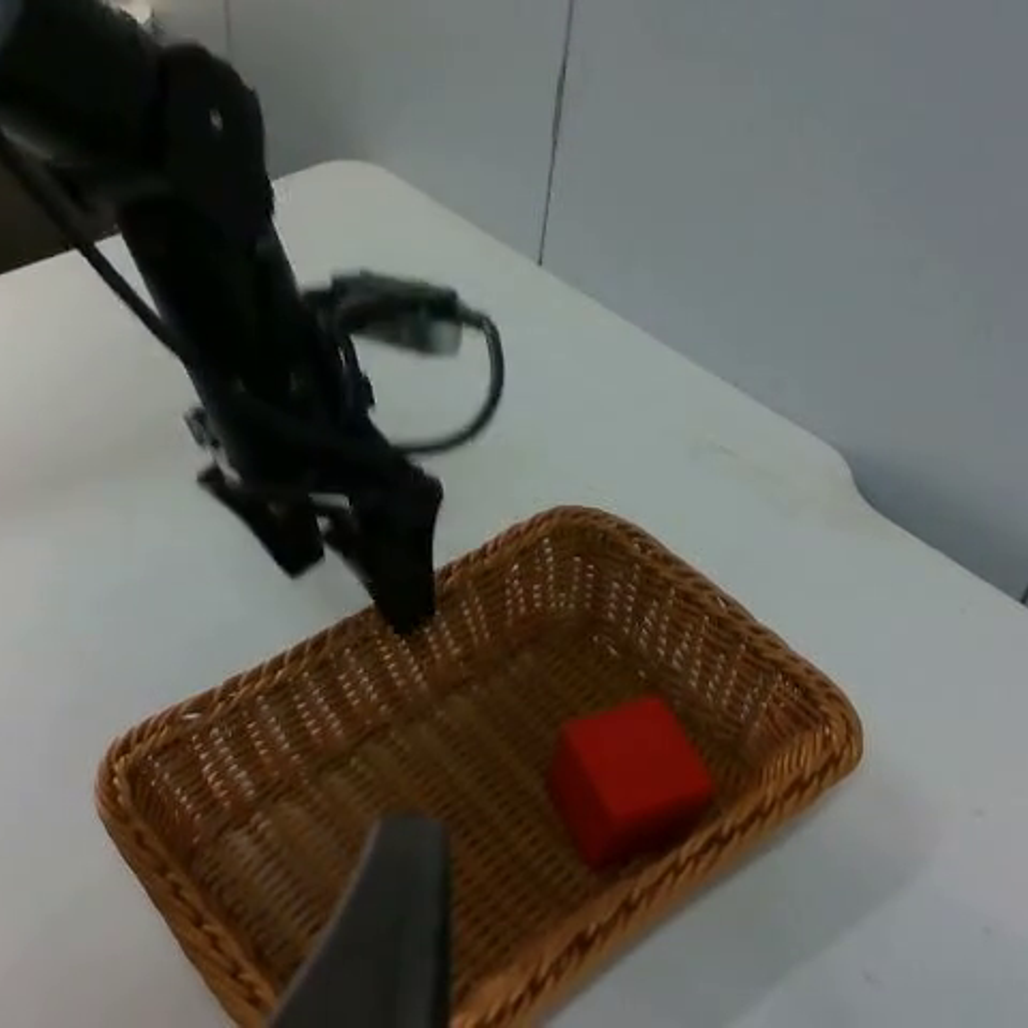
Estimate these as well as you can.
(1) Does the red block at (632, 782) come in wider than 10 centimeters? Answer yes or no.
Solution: no
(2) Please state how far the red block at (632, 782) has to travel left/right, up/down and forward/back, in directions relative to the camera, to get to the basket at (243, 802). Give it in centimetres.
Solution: 16.8 centimeters to the left / 1.6 centimeters down / 4.2 centimeters forward
